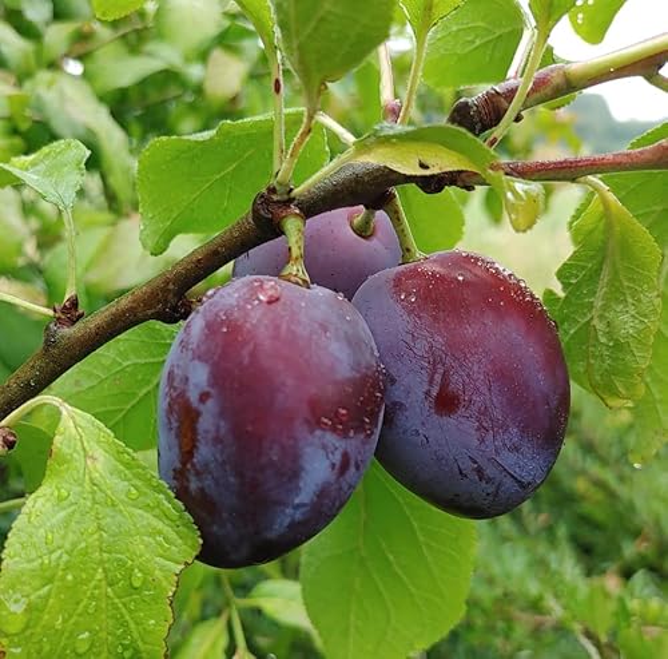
How wide is the plum at pixel (x=269, y=416) from the gripper's point of view?
=> Looks like 3.7 cm.
How broad is the fruit cluster at pixel (x=356, y=389)?
=> 7.2 cm
Ignore everything else; how wide is the thin stem at pixel (x=278, y=110)?
=> Somewhere near 0.2 cm.
Find the true width of the green leaf at pixel (x=609, y=302).
=> 2.2 cm
